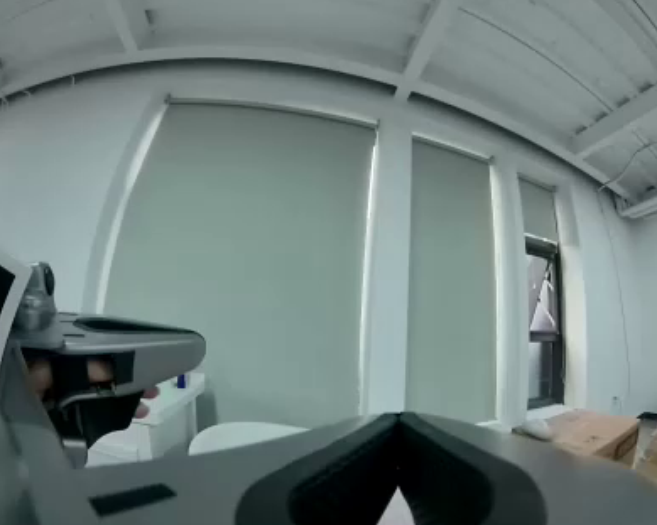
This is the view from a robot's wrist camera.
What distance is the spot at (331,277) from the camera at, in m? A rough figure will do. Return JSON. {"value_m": 1.52}
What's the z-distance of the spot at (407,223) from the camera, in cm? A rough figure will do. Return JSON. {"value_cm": 148}
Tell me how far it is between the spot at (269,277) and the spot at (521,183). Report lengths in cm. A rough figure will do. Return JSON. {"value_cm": 227}
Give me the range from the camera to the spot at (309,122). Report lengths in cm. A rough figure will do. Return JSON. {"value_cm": 177}
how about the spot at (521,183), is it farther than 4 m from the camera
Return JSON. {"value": false}
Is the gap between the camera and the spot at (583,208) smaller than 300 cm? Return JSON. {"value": true}
